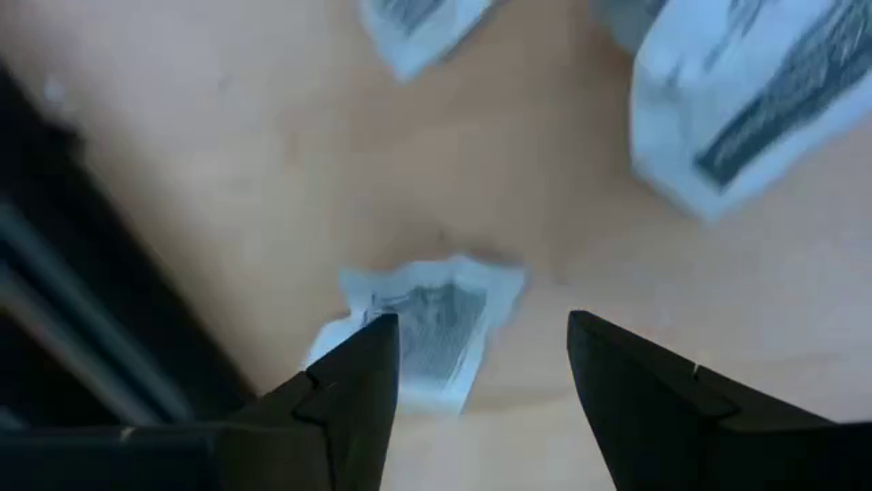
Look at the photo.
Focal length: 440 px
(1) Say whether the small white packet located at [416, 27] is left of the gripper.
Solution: yes
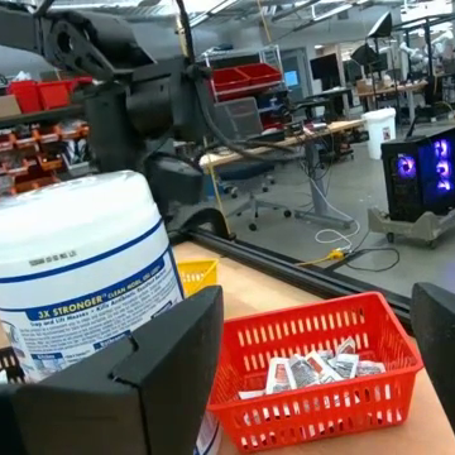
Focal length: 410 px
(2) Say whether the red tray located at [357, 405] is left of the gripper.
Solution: no
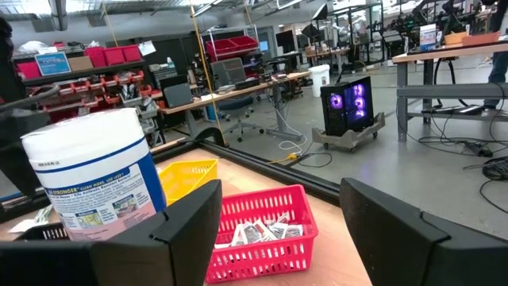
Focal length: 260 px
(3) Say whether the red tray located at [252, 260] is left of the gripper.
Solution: yes
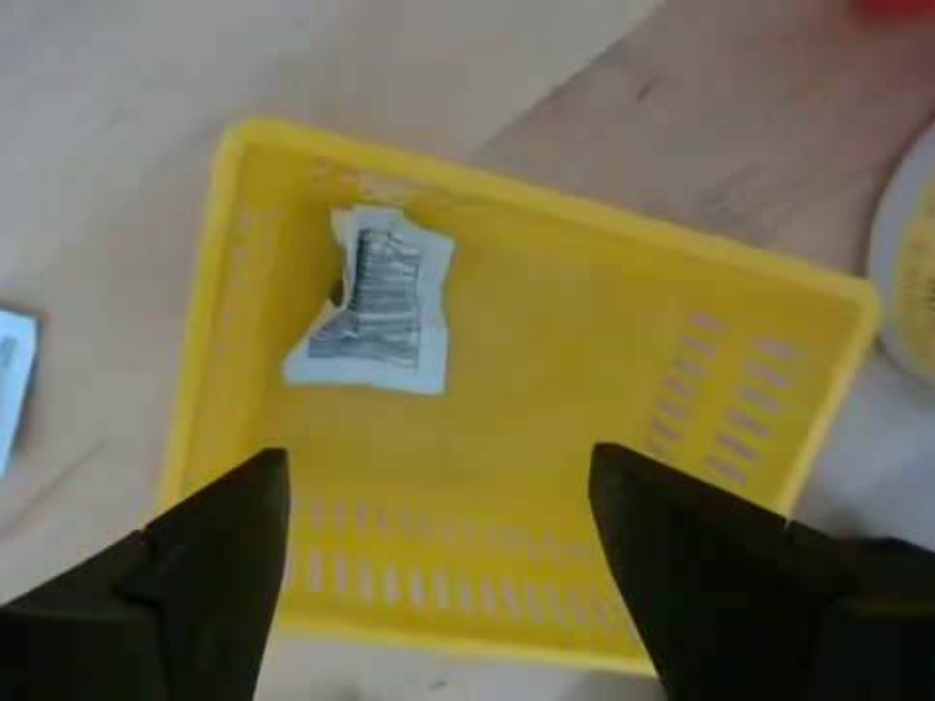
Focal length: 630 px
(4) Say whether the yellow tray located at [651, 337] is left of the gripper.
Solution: no
